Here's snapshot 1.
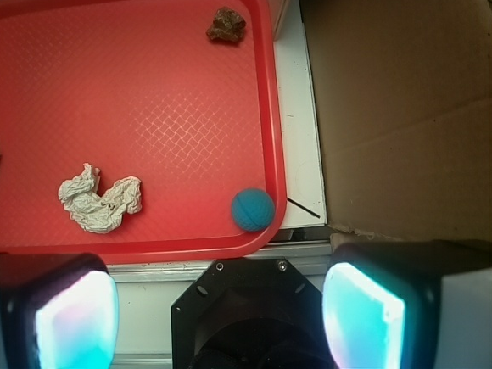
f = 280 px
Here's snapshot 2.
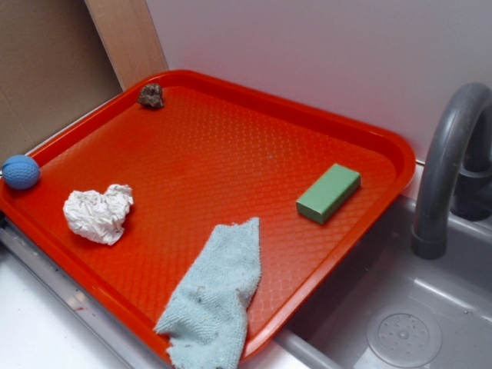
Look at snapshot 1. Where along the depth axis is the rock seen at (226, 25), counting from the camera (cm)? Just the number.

29.0

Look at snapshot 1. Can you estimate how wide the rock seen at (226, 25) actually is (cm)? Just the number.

3.7

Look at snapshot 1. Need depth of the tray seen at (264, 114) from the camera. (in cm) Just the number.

29.1

